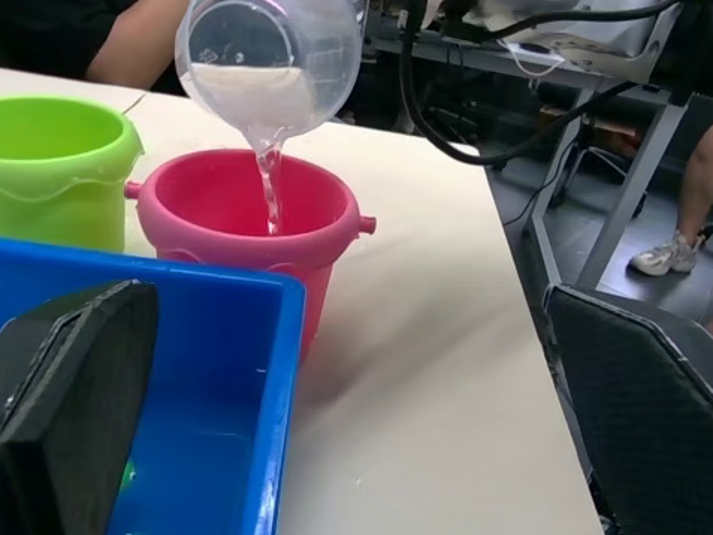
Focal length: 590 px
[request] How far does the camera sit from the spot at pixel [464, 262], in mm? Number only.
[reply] 475
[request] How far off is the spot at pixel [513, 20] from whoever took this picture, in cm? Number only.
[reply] 35.8
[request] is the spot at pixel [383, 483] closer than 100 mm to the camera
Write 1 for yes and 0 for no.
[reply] 0
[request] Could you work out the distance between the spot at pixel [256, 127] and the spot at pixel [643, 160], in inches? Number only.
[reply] 45.7
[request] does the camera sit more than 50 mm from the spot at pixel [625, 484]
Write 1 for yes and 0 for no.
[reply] 1
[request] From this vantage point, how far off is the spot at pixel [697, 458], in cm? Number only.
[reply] 6.6
